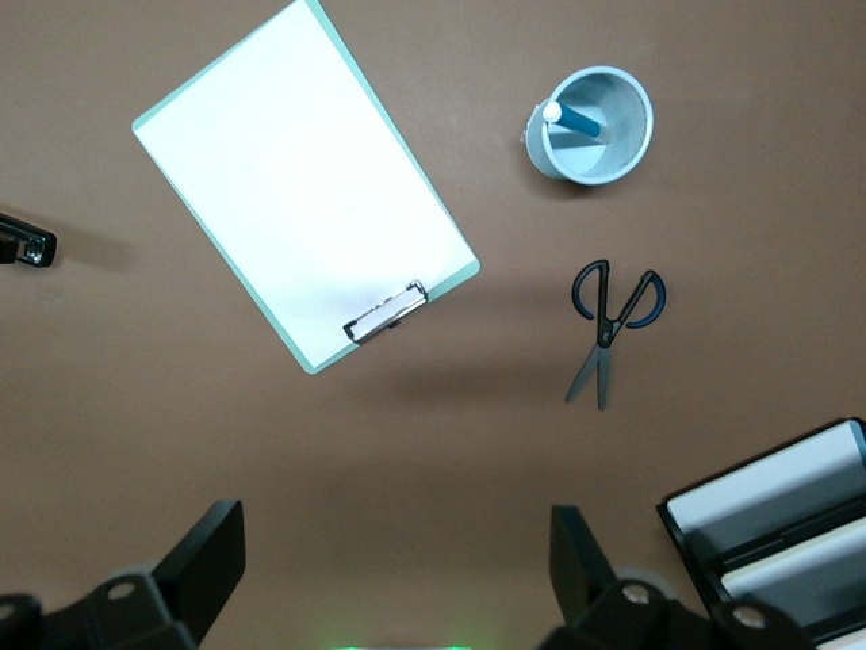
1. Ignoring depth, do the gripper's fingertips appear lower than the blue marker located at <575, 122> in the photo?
Yes
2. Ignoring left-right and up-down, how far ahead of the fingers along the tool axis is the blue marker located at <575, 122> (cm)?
29.6 cm
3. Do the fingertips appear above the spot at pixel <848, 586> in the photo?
Yes
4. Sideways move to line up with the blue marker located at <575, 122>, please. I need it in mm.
Right by 130 mm
